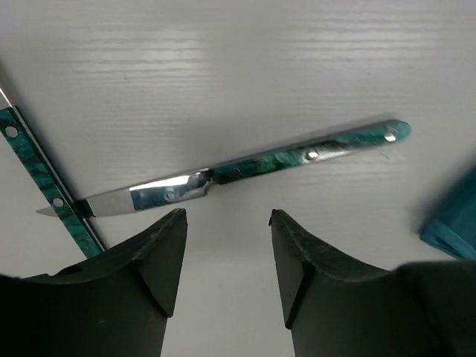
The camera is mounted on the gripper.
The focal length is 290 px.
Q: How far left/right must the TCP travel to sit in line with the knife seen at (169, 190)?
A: 39 mm left
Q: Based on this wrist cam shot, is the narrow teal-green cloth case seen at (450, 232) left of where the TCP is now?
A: nope
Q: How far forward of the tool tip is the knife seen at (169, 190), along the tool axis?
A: about 32 mm
